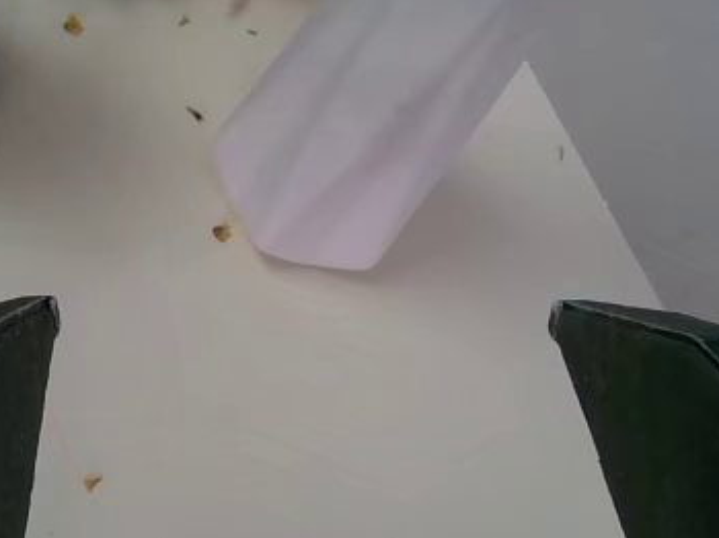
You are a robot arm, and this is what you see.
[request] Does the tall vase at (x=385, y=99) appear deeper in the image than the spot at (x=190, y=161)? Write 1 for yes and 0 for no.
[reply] 0
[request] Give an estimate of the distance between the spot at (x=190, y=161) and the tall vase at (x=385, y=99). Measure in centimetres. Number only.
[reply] 10.7
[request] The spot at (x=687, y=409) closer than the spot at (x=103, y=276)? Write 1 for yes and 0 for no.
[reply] 1
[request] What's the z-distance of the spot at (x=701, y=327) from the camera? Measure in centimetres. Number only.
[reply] 8.3
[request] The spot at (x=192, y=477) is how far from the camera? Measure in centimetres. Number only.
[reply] 26.3
